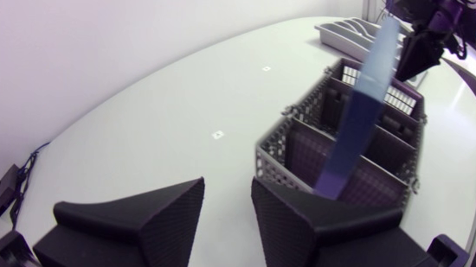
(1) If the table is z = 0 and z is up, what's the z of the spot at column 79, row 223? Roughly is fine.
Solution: ~0.22 m
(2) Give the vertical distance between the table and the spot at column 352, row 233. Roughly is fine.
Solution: ~0.21 m
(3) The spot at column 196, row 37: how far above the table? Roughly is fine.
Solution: ~0.05 m
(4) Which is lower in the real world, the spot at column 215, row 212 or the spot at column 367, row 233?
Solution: the spot at column 215, row 212
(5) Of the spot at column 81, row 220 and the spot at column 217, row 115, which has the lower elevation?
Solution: the spot at column 217, row 115
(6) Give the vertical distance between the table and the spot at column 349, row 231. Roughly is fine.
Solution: ~0.21 m
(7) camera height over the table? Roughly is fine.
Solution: ~0.26 m
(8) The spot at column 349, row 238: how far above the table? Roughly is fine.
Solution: ~0.21 m
